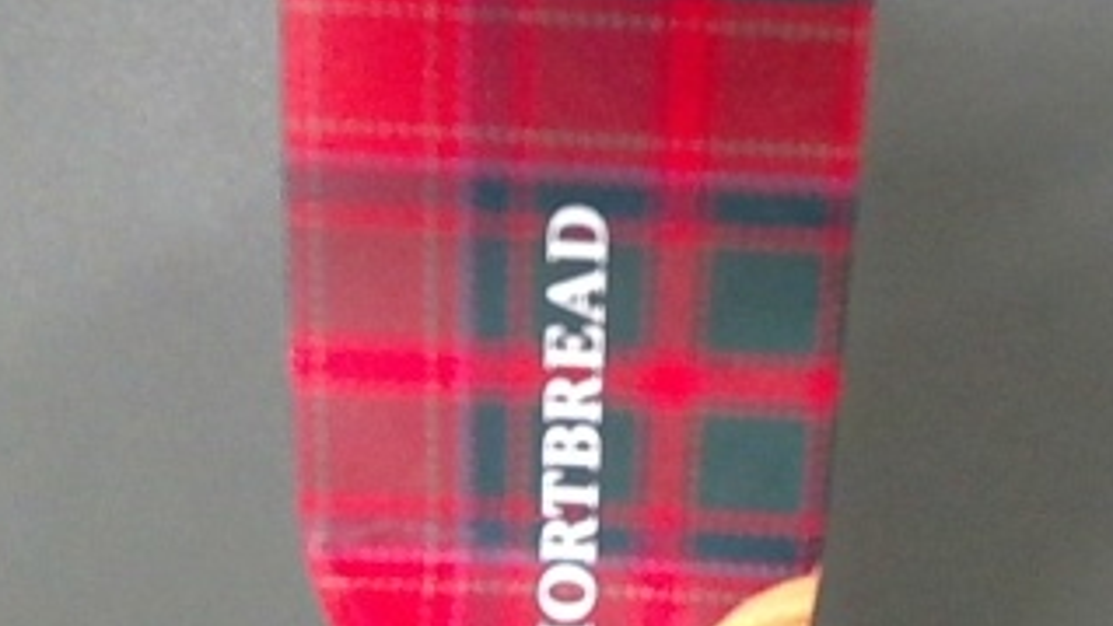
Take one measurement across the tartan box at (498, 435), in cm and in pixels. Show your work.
Actual span ≈ 4.1 cm
Endpoints: (299, 435), (831, 435)
Span in pixels = 831 - 299 = 532 px
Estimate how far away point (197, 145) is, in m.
0.315
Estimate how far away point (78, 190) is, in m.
0.316
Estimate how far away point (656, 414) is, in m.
0.104
